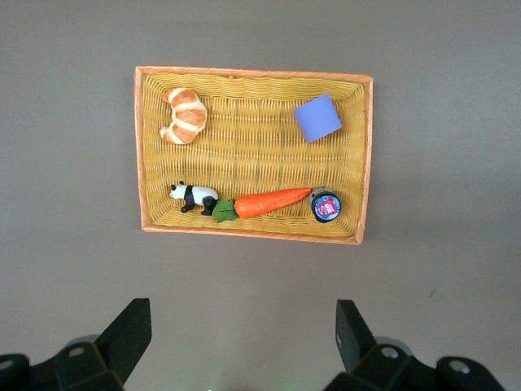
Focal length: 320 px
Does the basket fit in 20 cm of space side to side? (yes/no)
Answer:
No
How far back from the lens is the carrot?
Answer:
Approx. 57.9 cm
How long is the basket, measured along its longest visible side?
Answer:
Approx. 39.9 cm
